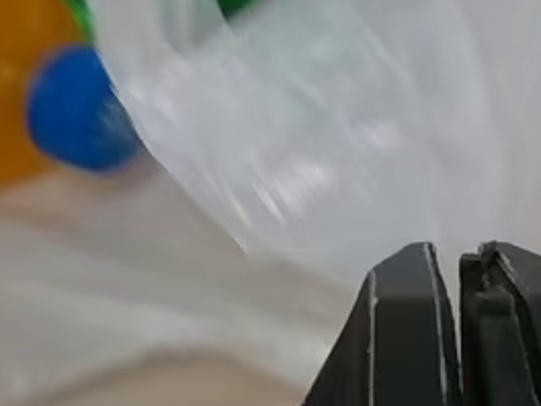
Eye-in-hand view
Q1. what's the gap in depth from the spot at pixel [117, 378] to the spot at pixel [66, 232]
A1. About 0.034 m further away.

Q2. What's the additional depth of the spot at pixel [58, 13] compared with the spot at pixel [339, 363]?
A2. 0.116 m.

Q3. Which would the camera see as farther away: the spot at pixel [89, 353] or the spot at pixel [386, 320]?
A3. It's the spot at pixel [89, 353].

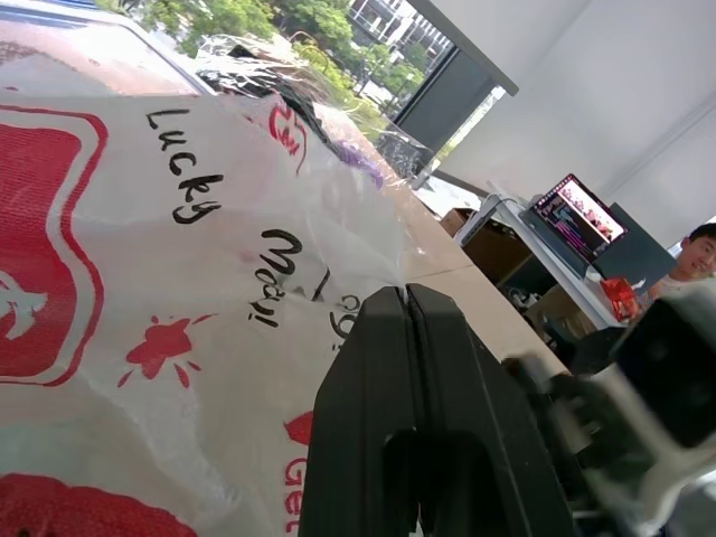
Q4. Which would the camera see as farther away: the spot at pixel [123, 363] or the spot at pixel [441, 260]?
A4. It's the spot at pixel [441, 260].

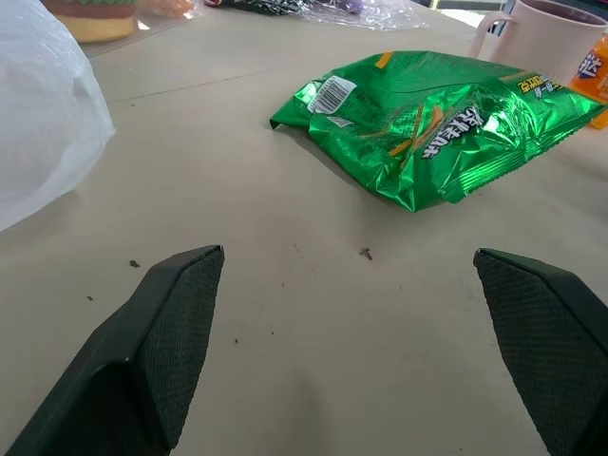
Q5. Which would the camera see as farther away: the spot at pixel [301, 433] or the spot at pixel [369, 248]?
A5. It's the spot at pixel [369, 248].

